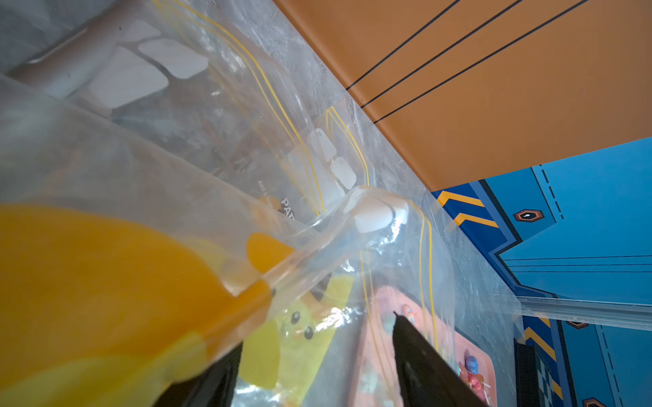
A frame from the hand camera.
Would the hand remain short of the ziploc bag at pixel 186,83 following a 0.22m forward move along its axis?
No
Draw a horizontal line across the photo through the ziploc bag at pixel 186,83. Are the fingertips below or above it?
Below
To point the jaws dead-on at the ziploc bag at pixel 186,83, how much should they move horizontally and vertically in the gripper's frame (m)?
left by 0.11, then up by 0.08
